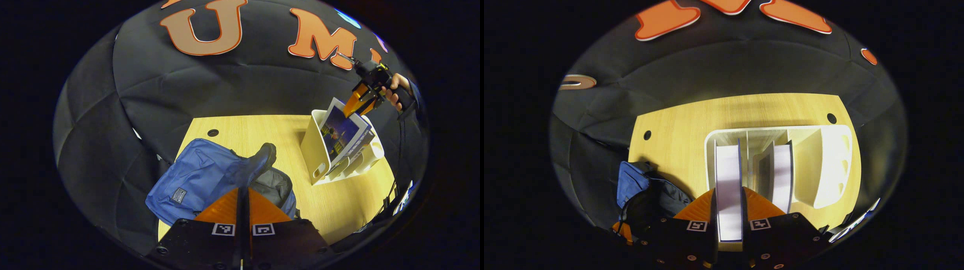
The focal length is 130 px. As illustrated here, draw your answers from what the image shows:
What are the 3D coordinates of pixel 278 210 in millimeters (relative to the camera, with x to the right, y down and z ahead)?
(33, 73, 86)

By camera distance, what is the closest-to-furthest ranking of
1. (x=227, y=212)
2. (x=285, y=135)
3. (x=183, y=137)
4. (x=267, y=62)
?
(x=227, y=212) → (x=267, y=62) → (x=285, y=135) → (x=183, y=137)

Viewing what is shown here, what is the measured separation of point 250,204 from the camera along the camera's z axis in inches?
3.88

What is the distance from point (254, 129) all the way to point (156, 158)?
0.674 meters

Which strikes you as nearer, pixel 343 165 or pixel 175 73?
pixel 343 165

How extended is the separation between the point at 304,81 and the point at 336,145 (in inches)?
14.92

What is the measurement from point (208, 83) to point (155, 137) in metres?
0.471

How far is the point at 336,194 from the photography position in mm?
316

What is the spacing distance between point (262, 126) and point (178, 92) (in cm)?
45.9

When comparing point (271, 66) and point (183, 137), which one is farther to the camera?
point (183, 137)

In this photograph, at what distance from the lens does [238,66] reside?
44.3 cm

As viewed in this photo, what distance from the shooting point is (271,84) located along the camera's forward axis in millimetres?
521

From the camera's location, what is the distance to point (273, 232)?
0.053 m

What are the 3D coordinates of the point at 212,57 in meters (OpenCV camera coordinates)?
(-0.106, -0.348, 0.398)

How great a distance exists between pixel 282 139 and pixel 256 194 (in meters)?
0.472

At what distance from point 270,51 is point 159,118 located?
643 millimetres

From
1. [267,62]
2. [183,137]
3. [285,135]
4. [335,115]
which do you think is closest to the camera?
[335,115]

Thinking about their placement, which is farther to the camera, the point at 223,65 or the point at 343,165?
the point at 223,65

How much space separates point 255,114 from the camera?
692mm

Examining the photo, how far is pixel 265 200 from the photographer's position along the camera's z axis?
0.107 metres

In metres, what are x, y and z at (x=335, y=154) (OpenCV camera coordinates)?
(0.281, 0.063, 0.287)

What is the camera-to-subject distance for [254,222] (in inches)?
2.79

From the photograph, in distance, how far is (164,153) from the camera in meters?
0.747
